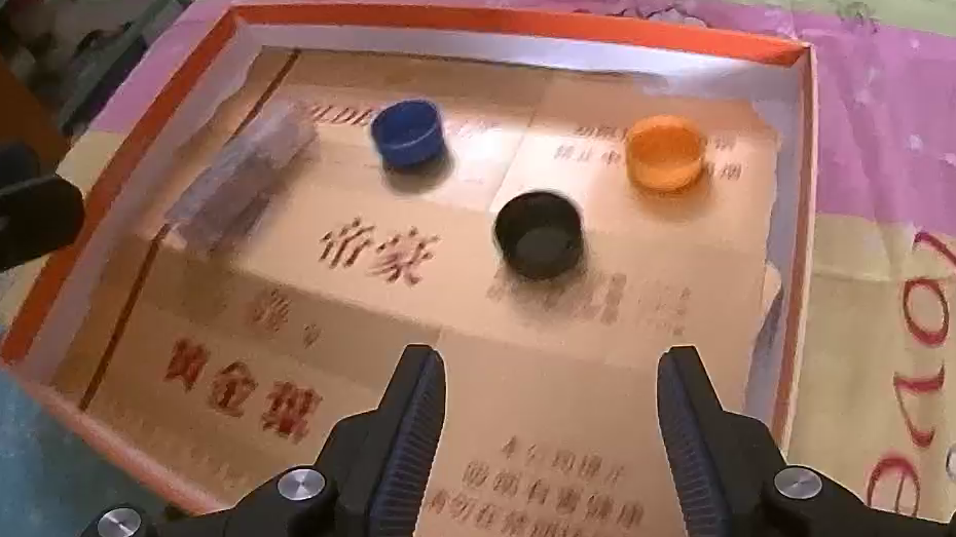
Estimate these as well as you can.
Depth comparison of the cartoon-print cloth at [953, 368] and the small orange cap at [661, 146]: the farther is the small orange cap.
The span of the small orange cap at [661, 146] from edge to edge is 2.9 centimeters.
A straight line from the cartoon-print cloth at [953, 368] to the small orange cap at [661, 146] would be 13.7 centimeters long.
